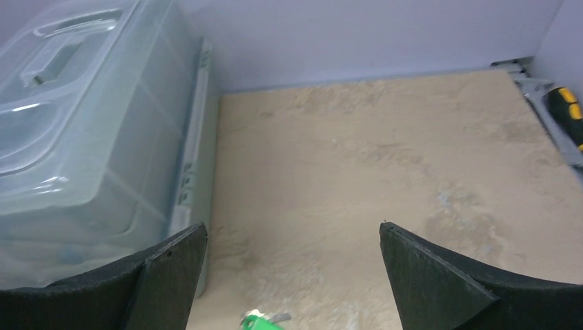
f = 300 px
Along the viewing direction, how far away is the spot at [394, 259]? 12.4 centimetres.
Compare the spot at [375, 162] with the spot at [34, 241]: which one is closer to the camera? The spot at [34, 241].
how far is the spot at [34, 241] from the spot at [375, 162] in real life 36.7 centimetres.
